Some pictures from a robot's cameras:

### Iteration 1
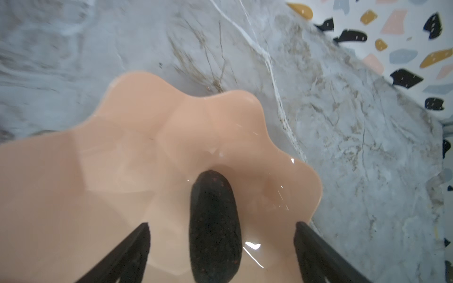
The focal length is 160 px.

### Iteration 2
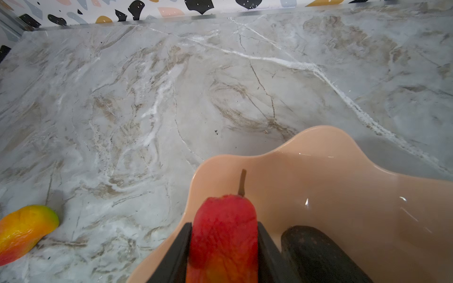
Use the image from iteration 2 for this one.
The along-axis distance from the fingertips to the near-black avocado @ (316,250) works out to 0.6 cm.
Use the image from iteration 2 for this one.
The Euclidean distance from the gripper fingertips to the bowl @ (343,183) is 10.7 cm.
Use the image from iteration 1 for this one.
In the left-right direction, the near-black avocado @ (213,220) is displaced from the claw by 0.6 cm left.
